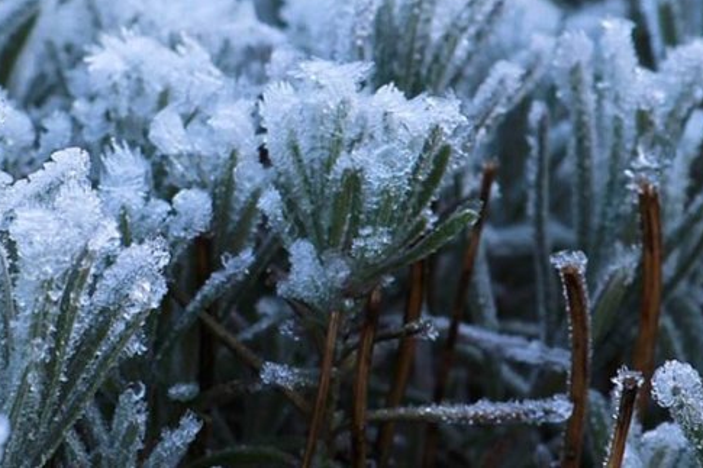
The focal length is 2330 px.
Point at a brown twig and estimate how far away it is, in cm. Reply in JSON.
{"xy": [648, 286], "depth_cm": 37.5}
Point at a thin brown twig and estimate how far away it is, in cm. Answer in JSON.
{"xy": [464, 283], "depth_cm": 38.1}
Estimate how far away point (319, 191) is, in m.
0.35
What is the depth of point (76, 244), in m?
0.32
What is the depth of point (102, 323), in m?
0.33
